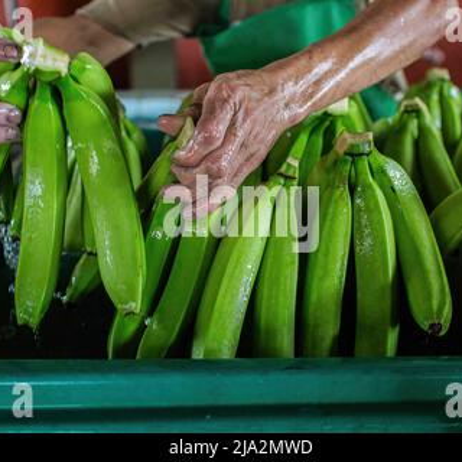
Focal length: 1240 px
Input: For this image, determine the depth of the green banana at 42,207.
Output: That's 102.0 cm.
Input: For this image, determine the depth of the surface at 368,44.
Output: That's 113.9 cm.
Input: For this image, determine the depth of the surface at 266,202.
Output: That's 102.5 cm.
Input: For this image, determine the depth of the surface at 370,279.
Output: That's 101.8 cm.
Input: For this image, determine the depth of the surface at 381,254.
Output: That's 101.7 cm.
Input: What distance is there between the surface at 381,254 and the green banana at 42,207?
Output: Approximately 28.1 cm.
